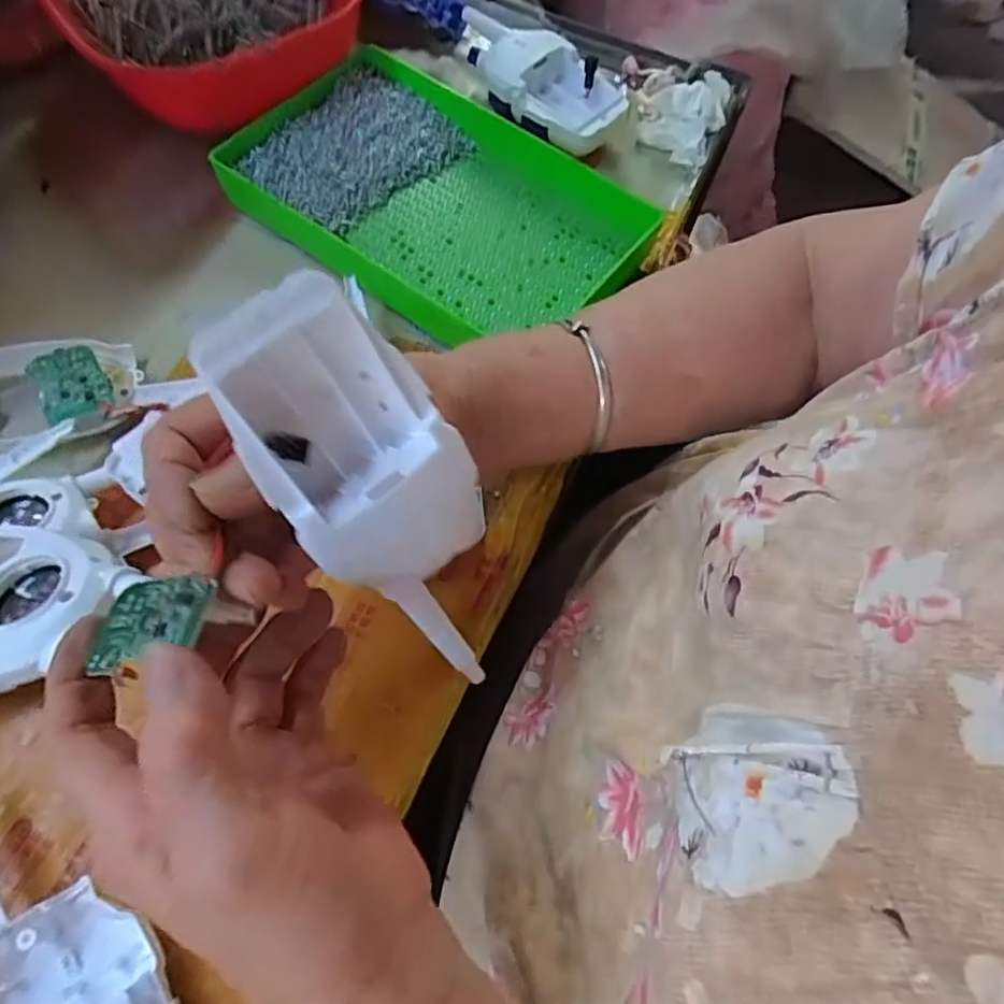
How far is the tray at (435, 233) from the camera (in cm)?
41.4
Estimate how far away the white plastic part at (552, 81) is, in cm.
46.7
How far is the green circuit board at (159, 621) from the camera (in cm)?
21.1
